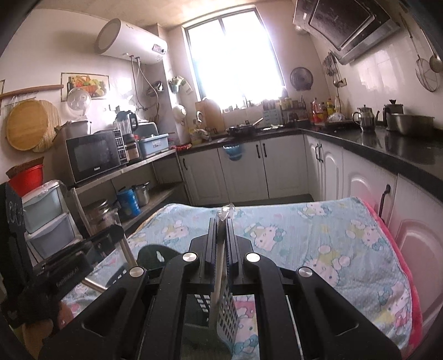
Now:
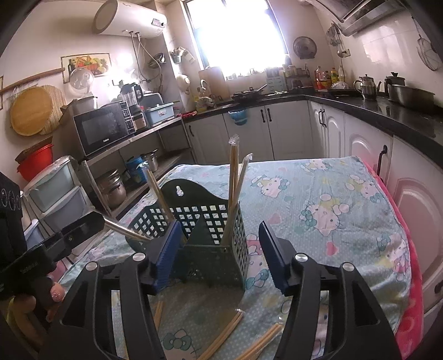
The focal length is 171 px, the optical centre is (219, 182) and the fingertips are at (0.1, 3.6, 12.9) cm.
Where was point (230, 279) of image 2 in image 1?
[216, 345]
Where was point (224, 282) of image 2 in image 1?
[209, 347]
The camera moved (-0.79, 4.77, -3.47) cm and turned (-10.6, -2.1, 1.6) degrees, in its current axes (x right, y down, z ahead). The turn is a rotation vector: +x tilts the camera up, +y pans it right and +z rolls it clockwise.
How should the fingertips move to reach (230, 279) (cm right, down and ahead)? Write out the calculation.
In image 1: (216, 345)
Lens distortion: too large to triangulate
Depth ~ 21.7 cm
Right of the camera ~ 1.6 cm
Down from the camera ~ 14.0 cm
From the fingertips = (right, down, depth) - fingertips = (1.6, 14.0, 21.7) - (0.1, 3.6, 12.9) = (1.5, 10.4, 8.8) cm
Between the fingers? no
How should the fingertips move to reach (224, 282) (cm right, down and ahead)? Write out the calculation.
In image 1: (209, 347)
Lens distortion: too large to triangulate
Depth ~ 22.9 cm
Right of the camera ~ 0.7 cm
Down from the camera ~ 15.3 cm
From the fingertips = (right, down, depth) - fingertips = (0.7, 15.3, 22.9) - (0.1, 3.6, 12.9) = (0.6, 11.7, 10.0) cm
Between the fingers? no
